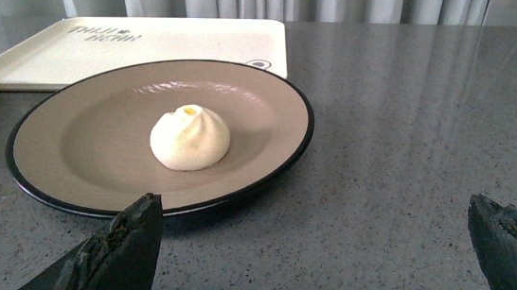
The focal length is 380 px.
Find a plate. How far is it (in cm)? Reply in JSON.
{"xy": [80, 156], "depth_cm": 28.3}
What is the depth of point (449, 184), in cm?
30.5
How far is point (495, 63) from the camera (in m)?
0.54
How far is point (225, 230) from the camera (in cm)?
25.7
